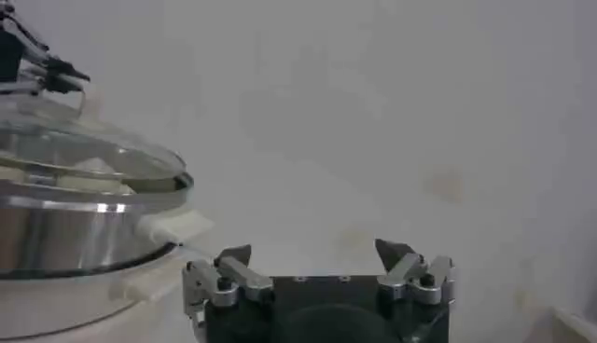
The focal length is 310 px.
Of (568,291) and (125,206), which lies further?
(568,291)

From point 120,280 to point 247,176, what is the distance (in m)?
0.41

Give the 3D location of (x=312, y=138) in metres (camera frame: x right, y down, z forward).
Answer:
(0.026, -0.080, 0.653)

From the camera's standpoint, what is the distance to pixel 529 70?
593 mm

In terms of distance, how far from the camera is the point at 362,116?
0.64 m

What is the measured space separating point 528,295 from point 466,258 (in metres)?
0.15

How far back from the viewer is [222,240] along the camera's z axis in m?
0.69

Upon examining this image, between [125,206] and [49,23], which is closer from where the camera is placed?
[125,206]

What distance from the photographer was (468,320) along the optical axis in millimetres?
644

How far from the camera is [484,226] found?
0.63 metres

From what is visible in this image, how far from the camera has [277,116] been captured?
659 mm

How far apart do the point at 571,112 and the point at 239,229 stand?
0.72m

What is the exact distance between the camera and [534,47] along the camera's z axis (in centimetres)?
58.8

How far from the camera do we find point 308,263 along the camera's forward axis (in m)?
0.67

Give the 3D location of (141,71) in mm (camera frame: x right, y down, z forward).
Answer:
(-367, -241, 695)

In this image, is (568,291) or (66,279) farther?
(568,291)

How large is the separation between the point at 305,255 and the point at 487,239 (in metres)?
0.38
